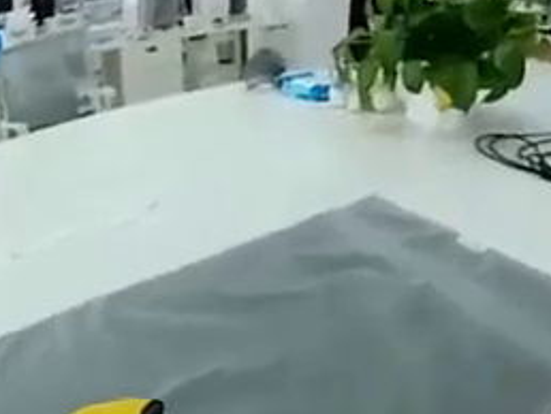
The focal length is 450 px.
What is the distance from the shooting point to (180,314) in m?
0.40

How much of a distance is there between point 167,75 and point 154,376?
2.66m

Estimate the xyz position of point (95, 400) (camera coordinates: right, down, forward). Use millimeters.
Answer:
(-150, 143, 311)

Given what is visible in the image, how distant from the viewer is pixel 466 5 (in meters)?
0.64

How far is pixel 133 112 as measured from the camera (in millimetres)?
1054

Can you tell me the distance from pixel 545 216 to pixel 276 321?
1.186ft

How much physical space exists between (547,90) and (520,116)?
1.119ft

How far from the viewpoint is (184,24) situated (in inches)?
119.85

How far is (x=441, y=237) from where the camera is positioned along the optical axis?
0.47 metres

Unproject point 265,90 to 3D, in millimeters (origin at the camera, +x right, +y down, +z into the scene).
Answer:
(-33, -290, 1127)

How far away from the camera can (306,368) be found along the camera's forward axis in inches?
12.92

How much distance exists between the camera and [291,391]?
0.31 m

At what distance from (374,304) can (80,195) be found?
0.48 m

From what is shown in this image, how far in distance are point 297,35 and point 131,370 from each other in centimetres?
333.4

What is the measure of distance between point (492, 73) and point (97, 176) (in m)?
0.67

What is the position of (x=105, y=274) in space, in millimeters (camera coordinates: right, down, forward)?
(-188, 70, 464)

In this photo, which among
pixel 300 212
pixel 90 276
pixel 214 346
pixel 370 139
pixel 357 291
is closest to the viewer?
pixel 214 346

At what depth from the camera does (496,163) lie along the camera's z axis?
25.44 inches

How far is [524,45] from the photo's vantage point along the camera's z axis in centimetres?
64.5

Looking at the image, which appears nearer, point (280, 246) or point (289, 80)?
point (280, 246)

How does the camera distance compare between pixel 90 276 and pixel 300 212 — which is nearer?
pixel 90 276

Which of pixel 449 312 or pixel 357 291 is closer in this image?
pixel 449 312

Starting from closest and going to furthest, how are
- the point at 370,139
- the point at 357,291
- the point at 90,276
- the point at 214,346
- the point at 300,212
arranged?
the point at 214,346
the point at 357,291
the point at 90,276
the point at 300,212
the point at 370,139
